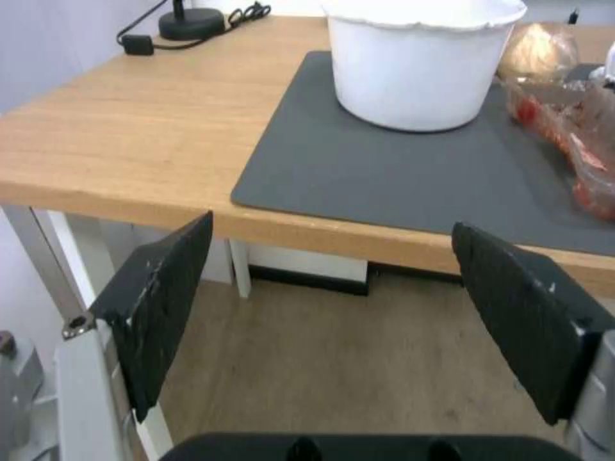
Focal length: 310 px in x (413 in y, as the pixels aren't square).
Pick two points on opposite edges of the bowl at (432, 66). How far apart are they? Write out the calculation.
True span ≈ 18.1 cm
Edge pixels: (332, 66), (497, 66)
Apparent span = 497 - 332 = 165 px
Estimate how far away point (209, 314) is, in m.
1.221
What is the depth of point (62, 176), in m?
0.318
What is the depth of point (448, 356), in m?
1.063
